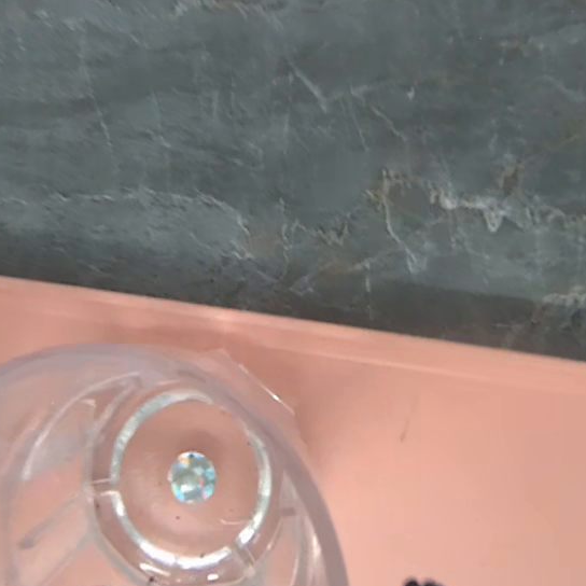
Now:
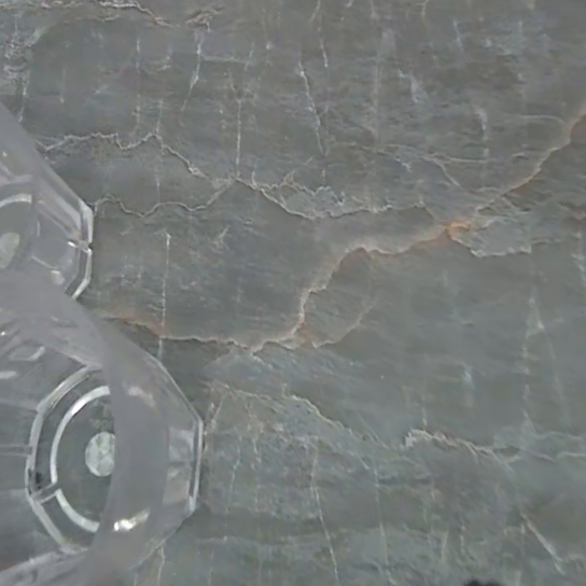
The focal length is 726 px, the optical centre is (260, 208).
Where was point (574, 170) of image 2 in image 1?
out of view
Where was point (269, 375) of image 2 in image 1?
out of view
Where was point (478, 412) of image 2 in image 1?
out of view
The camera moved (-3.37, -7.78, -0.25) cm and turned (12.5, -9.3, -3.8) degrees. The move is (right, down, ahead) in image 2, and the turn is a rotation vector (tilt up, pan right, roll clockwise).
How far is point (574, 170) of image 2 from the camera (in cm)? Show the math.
Match in image 1: out of view, so can't triangulate
Depth ≈ 24.4 cm
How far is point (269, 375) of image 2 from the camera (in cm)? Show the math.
Match in image 1: out of view, so can't triangulate
Depth ≈ 24.9 cm
